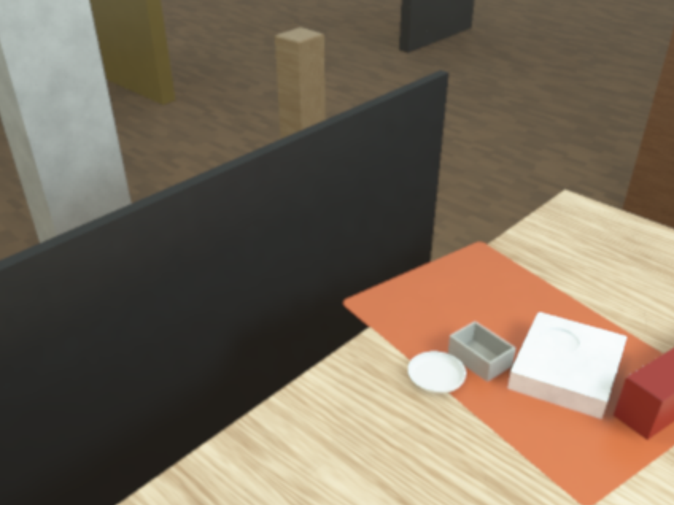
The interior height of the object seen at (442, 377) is 0.3 inches.
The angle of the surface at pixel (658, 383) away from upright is 90°.
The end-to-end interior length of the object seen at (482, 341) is 2.5 inches.
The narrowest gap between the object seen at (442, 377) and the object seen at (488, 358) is 0.3 inches.
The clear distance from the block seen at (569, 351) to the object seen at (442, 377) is 2.1 inches.
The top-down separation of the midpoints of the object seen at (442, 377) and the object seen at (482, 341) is 2.6 inches.
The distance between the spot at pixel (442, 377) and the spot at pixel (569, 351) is 6.3 inches.
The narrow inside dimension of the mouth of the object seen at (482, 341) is 1.6 inches.
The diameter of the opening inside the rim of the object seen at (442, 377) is 2.6 inches.
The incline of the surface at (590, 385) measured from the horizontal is 1°.
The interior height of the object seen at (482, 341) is 1.1 inches.
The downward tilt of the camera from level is 34°.
